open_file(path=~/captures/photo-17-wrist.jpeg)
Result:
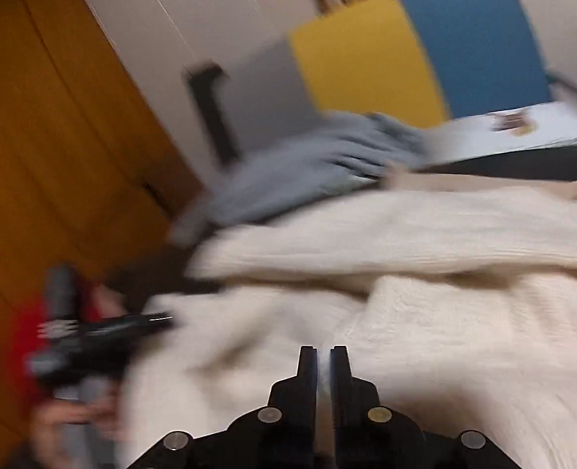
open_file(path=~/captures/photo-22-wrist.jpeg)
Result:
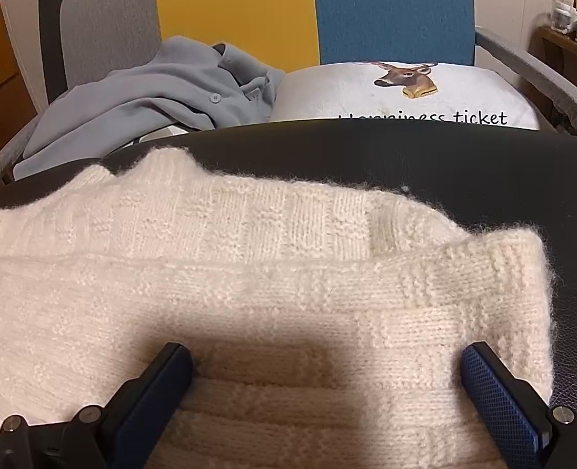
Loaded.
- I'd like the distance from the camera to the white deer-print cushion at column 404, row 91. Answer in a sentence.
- From the viewpoint of this photo, the white deer-print cushion at column 404, row 91 is 44.1 centimeters away.
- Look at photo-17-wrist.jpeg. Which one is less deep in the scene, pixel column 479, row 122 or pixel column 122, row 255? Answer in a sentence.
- Between pixel column 479, row 122 and pixel column 122, row 255, the one that comes first in depth is pixel column 479, row 122.
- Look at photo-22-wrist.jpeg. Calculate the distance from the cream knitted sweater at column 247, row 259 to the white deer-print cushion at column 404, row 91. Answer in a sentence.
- In the real scene, the cream knitted sweater at column 247, row 259 and the white deer-print cushion at column 404, row 91 are separated by 43.0 centimeters, point to point.
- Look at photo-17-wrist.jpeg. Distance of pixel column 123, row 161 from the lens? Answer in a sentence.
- The estimated depth of pixel column 123, row 161 from the camera is 123.2 centimeters.
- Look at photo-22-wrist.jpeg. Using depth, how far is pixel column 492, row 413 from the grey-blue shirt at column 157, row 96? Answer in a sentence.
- Going straight from pixel column 492, row 413 to the grey-blue shirt at column 157, row 96 covers 62.6 centimeters.
